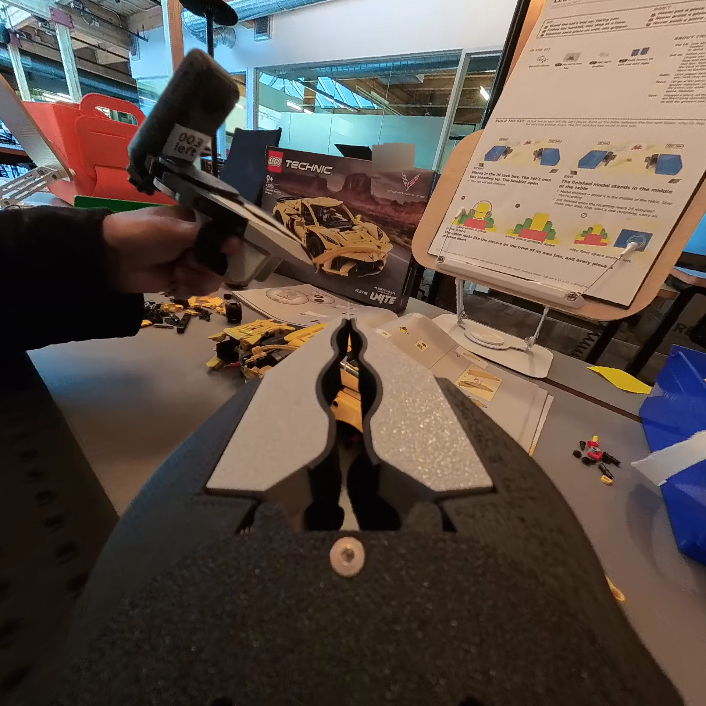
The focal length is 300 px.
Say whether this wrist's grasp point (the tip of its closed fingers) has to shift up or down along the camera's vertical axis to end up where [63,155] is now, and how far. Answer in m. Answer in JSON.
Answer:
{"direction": "up", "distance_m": 0.550}

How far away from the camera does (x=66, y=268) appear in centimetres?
24.2

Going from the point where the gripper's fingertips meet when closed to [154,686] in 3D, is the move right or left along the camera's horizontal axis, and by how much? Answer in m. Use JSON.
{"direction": "left", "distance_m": 0.024}

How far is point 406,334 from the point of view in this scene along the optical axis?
1.495ft

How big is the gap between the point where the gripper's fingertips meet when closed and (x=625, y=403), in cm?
51.7

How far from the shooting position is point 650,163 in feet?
1.23

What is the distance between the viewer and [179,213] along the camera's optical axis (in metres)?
0.26

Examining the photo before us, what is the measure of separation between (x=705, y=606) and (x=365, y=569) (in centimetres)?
31.5

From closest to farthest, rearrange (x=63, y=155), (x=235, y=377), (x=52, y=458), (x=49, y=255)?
(x=52, y=458) < (x=49, y=255) < (x=235, y=377) < (x=63, y=155)

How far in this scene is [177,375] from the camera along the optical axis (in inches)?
12.74

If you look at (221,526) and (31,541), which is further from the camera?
(31,541)

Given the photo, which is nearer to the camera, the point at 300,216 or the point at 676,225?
the point at 676,225

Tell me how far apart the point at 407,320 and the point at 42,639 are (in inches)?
18.14

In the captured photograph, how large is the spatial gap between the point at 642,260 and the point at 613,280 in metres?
0.04

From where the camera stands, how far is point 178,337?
393 millimetres

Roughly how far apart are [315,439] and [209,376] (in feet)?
0.98

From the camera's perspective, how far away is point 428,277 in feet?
9.84

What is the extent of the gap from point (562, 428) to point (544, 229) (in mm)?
279

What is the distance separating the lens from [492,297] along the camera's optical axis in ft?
12.17

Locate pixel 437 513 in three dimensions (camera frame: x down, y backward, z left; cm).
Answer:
(3.2, -5.9, -1.7)

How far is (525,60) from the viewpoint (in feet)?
1.54

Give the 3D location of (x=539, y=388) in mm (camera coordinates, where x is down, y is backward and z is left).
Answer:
(53, -439, -277)

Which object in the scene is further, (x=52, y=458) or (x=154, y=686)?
(x=52, y=458)

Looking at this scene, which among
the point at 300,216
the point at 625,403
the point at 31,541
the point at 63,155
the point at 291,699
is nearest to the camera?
the point at 291,699

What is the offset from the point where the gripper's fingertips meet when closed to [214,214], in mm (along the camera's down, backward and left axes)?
(-95, -84, 110)

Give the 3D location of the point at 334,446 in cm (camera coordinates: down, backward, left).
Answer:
(2.4, -7.6, 0.5)

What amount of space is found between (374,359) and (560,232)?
455 millimetres
